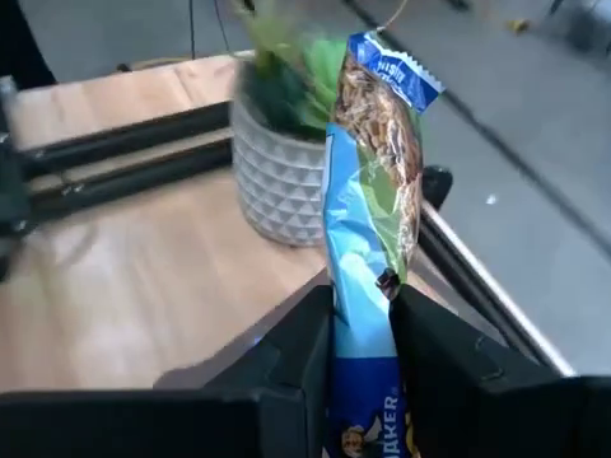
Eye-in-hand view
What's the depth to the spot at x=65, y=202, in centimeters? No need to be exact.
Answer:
37
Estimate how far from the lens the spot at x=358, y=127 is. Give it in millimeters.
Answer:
99
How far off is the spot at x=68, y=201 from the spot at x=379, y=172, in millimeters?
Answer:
357
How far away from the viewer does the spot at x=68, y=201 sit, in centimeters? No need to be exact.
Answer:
37
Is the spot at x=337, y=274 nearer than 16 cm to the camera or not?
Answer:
yes
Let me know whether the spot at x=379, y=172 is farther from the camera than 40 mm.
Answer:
yes
